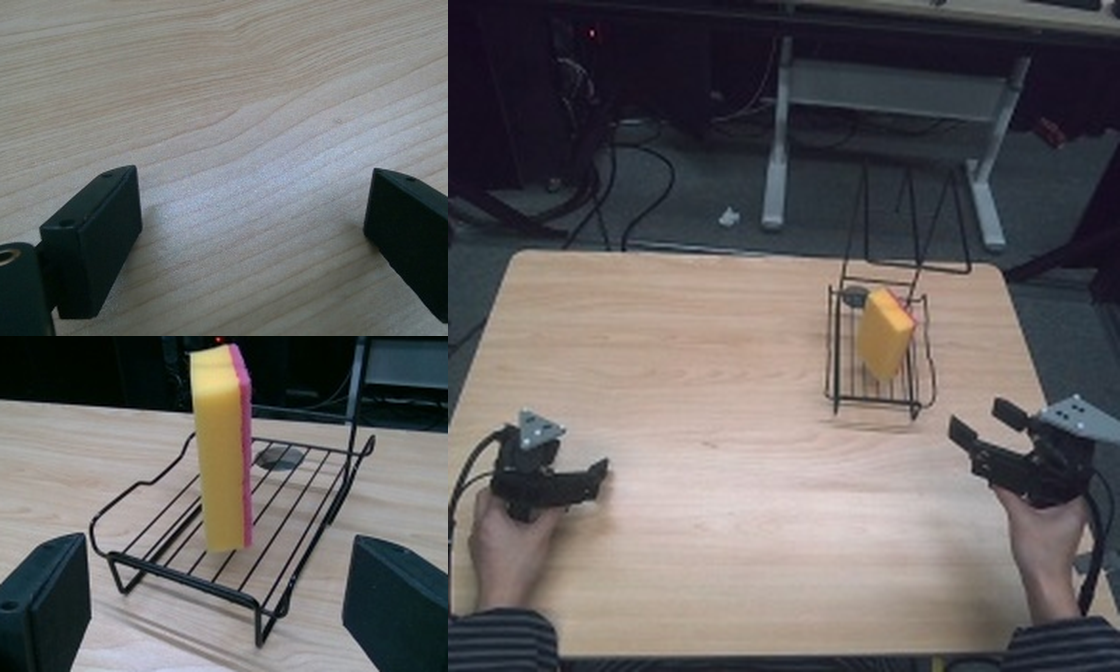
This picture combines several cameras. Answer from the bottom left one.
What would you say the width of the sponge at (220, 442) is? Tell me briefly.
2.8 cm
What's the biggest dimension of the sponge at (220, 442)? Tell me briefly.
Roughly 12.5 cm at its longest.
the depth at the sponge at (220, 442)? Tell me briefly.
It's about 22.2 cm away.
